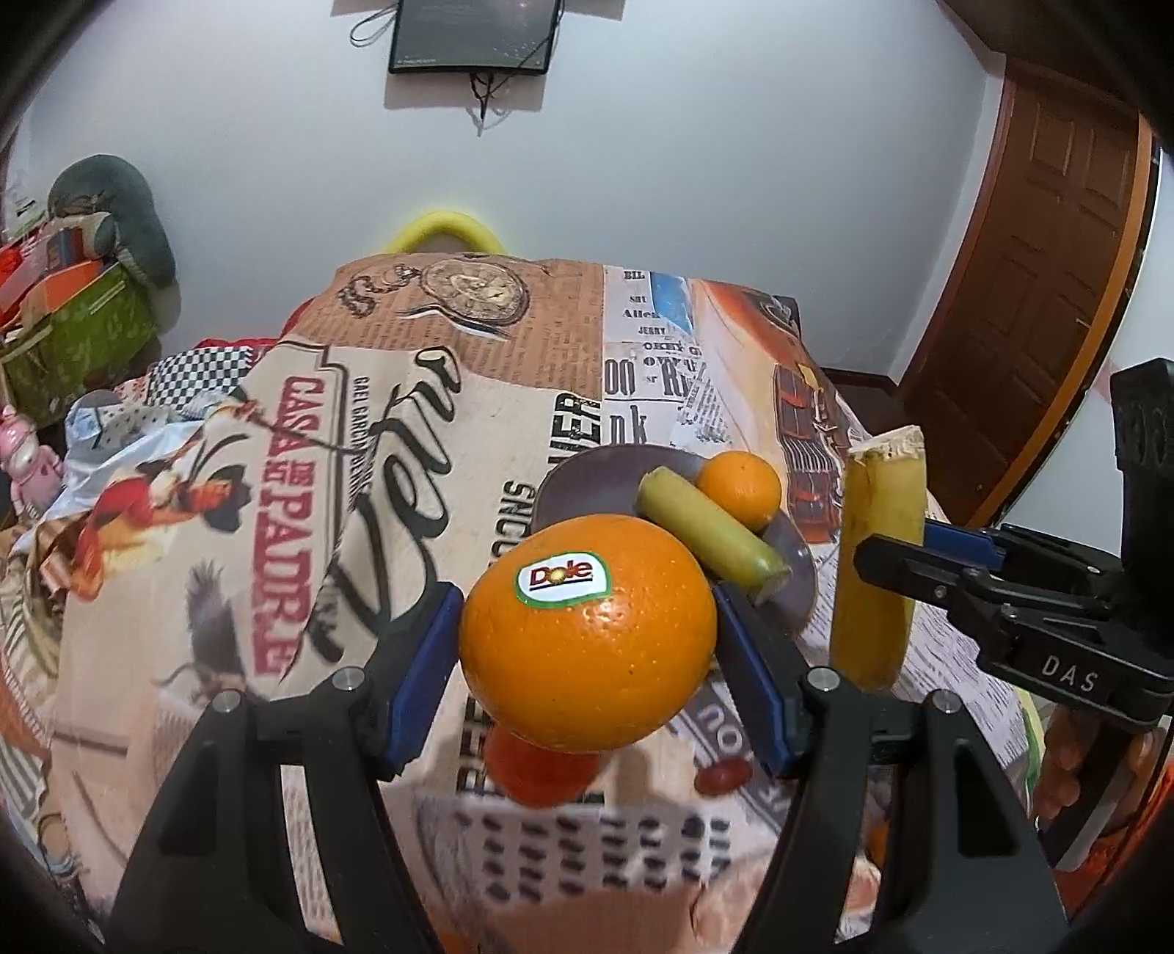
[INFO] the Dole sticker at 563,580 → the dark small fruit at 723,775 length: 16.5 cm
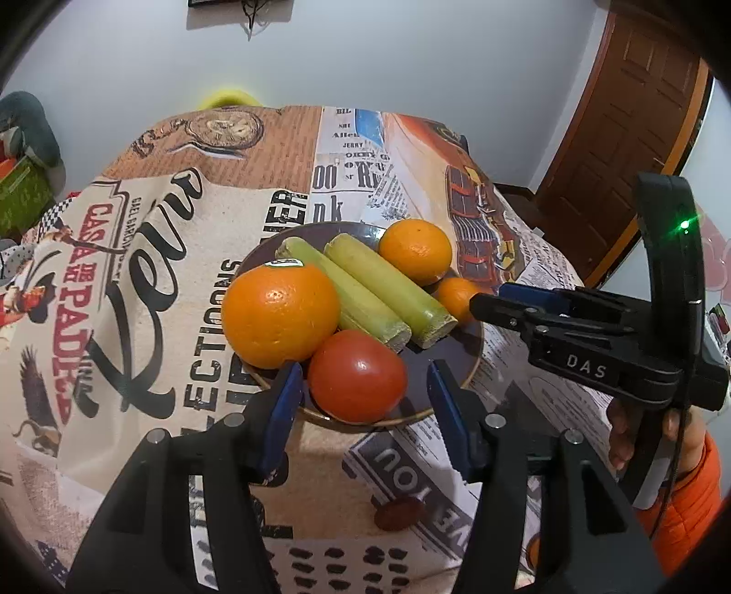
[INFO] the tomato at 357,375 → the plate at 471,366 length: 9.8 cm
